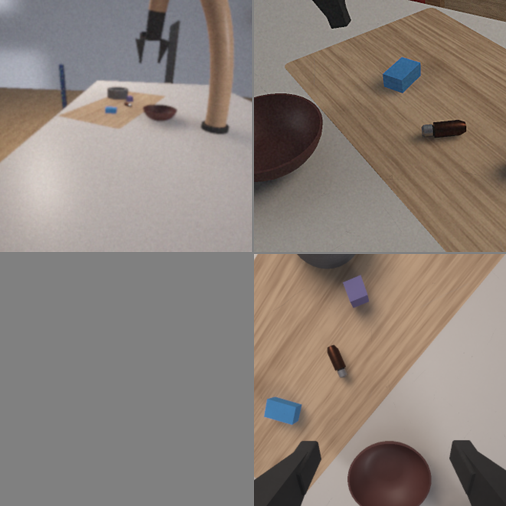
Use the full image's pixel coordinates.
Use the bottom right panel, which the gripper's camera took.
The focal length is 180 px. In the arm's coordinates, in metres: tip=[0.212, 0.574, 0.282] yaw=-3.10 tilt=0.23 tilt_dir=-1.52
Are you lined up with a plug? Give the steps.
Plug: at (337, 361)
Spot straight below the gripper: (384, 393)
Gap right in the image ≈ -0.071 m
Gap up in the image ≈ 0.052 m
Image right, in the arm's axes = (cos(yaw), sin(yaw)) = (cos(-3.10), sin(-3.10)) = (-0.999, -0.042)
Image up, in the arm's axes = (-sin(yaw), cos(yaw)) = (0.042, -0.999)
Move = gap right × image right + gap up × image up = -0.071 × (-0.999, -0.042) + 0.052 × (0.042, -0.999) = (0.073, -0.049) m
New position = tip + move = (0.212, 0.574) + (0.073, -0.049) = (0.285, 0.525) m
Distance to move = √(0.073² + (-0.049)²) = 0.088 m
Lined up (within 0.02 m)? 0.088 ≥ 0.02, so no
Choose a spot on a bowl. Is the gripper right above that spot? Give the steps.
Bowl: at (389, 478)
Spot straight below the gripper: (384, 393)
Gap right in the image ≈ 0.008 m
Gap up in the image ≈ -0.153 m
Image right, in the arm's axes = (cos(yaw), sin(yaw)) = (cos(-3.10), sin(-3.10)) = (-0.999, -0.042)
Image up, in the arm's axes = (-sin(yaw), cos(yaw)) = (0.042, -0.999)
Move = gap right × image right + gap up × image up = 0.008 × (-0.999, -0.042) + (-0.153) × (0.042, -0.999) = (-0.014, 0.153) m
New position = tip + move = (0.212, 0.574) + (-0.014, 0.153) = (0.198, 0.727) m
Distance to move = √((-0.014)² + 0.153²) = 0.154 m
Lined up (within 0.02 m)? 0.154 ≥ 0.02, so no
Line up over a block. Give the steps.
Block: at (356, 292)
Spot straight below the gripper: (384, 393)
Gap right in the image ≈ -0.038 m
Gap up in the image ≈ 0.144 m
Image right, in the arm's axes = (cos(yaw), sin(yaw)) = (cos(-3.10), sin(-3.10)) = (-0.999, -0.042)
Image up, in the arm's axes = (-sin(yaw), cos(yaw)) = (0.042, -0.999)
Move = gap right × image right + gap up × image up = -0.038 × (-0.999, -0.042) + 0.144 × (0.042, -0.999) = (0.044, -0.142) m
New position = tip + move = (0.212, 0.574) + (0.044, -0.142) = (0.256, 0.432) m
Distance to move = √(0.044² + (-0.142)²) = 0.149 m
Lined up before moving (within 0.02 m)? 0.149 ≥ 0.02, so no
